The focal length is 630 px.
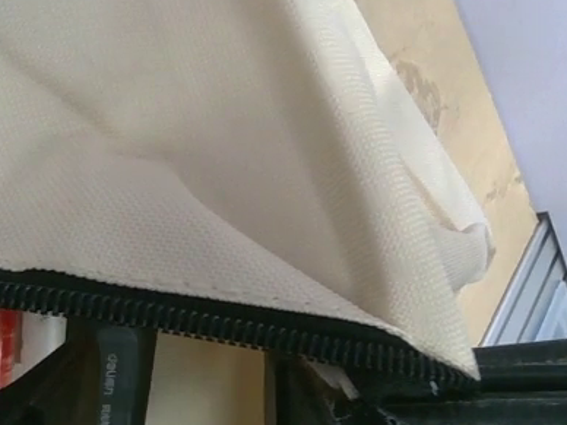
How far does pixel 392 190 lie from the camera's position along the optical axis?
11.5 centimetres

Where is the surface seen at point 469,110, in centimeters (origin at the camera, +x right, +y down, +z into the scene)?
(15.0, -8.3, 53.2)

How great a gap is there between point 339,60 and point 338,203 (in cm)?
2.7

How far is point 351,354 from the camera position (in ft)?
0.33

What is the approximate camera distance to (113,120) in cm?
12.6

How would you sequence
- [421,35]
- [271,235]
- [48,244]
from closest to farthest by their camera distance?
[48,244], [271,235], [421,35]

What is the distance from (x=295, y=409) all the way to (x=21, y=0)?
0.10 m

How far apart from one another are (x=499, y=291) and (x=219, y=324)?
507mm

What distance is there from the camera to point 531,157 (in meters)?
0.58

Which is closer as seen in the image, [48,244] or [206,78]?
[48,244]

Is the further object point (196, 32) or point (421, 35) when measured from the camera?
point (421, 35)

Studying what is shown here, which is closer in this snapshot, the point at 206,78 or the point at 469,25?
the point at 206,78

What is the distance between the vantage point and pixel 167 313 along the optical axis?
0.322ft

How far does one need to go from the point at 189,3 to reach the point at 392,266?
2.74 inches

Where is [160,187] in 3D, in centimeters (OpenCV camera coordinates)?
(-2.3, -0.4, 11.3)

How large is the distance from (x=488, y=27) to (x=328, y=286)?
46.1cm

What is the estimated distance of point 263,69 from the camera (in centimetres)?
12.8

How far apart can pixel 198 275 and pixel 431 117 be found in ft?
1.36

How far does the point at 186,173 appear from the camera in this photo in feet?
0.41

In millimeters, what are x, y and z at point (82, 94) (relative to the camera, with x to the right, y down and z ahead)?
(-41, -24, 126)

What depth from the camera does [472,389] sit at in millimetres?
107

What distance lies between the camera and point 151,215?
0.11 metres

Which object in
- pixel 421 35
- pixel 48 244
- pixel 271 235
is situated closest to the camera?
pixel 48 244
